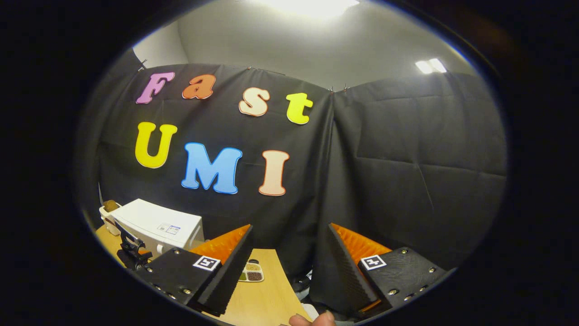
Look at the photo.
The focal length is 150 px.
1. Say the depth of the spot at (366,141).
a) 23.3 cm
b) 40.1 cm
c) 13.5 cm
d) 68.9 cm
d
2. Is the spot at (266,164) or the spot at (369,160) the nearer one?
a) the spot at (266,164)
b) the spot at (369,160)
b
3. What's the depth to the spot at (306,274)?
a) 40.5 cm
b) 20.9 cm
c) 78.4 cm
c
